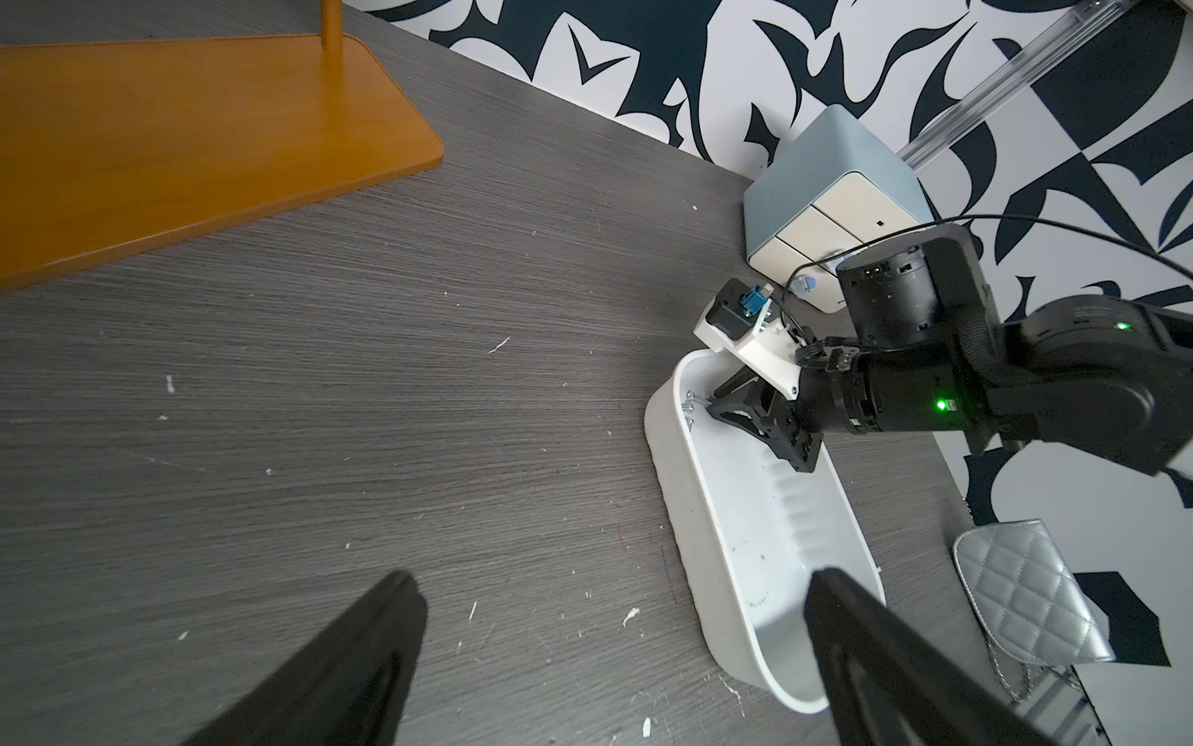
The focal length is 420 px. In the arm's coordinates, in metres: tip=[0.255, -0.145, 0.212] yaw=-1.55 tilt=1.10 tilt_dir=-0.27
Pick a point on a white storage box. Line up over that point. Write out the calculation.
White storage box: at (764, 524)
Where the gripper would land: (438, 620)
Offset right in the image ≈ 0.280 m
Offset up in the image ≈ 0.075 m
Image right, in the arm's axes = (cos(yaw), sin(yaw)) = (cos(-1.55), sin(-1.55)) = (0.021, -1.000)
Image up, in the arm's axes = (-sin(yaw), cos(yaw)) = (1.000, 0.021)
Move = offset right × image right + offset up × image up = 0.280 × (0.021, -1.000) + 0.075 × (1.000, 0.021) = (0.081, -0.278) m
Target = tip + move = (0.255, -0.145) + (0.081, -0.278) = (0.336, -0.423) m
Distance to move = √(0.081² + (-0.278)²) = 0.290 m
Lined up before the move (within 0.02 m)? 0.290 ≥ 0.02, so no
